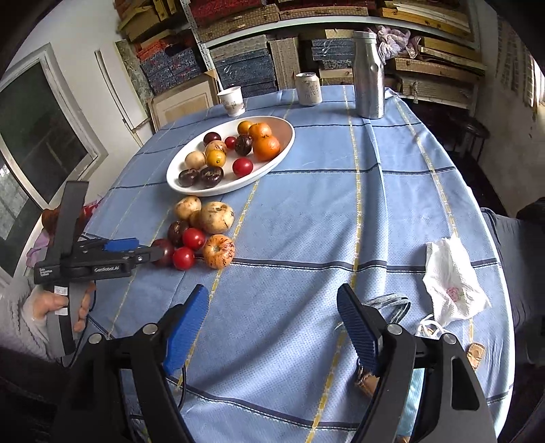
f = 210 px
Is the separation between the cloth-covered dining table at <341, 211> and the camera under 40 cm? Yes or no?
yes
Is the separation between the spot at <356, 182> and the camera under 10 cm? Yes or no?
no
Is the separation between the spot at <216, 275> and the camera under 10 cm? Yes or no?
no
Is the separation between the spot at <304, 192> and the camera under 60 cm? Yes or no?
yes
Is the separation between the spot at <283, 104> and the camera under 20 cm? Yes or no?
no
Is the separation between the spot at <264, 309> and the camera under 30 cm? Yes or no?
yes
